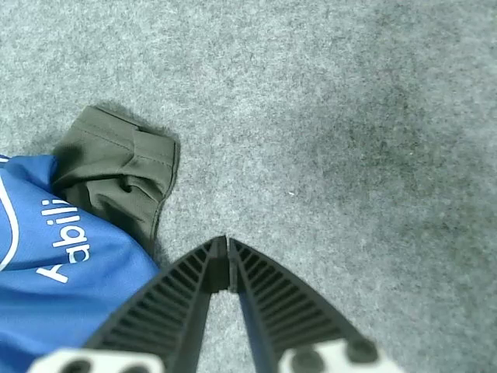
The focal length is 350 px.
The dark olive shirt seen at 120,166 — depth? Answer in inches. 8.8in, roughly.
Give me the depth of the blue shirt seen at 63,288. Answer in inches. 8.0in.
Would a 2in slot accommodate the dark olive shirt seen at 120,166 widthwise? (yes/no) no
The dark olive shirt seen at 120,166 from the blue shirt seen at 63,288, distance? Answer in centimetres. Around 7.9cm, point to point.
